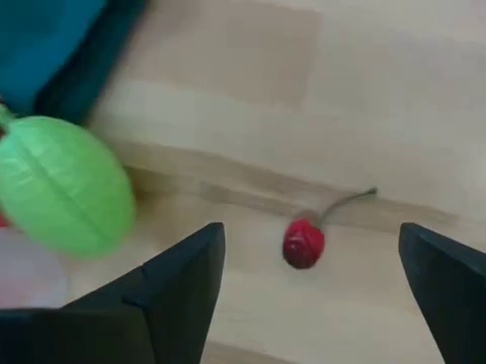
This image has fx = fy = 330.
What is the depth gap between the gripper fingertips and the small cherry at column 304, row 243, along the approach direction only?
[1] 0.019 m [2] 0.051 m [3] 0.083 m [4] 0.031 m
4
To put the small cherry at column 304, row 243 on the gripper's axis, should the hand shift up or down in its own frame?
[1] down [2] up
1
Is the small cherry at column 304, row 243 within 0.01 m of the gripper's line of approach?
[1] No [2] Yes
1
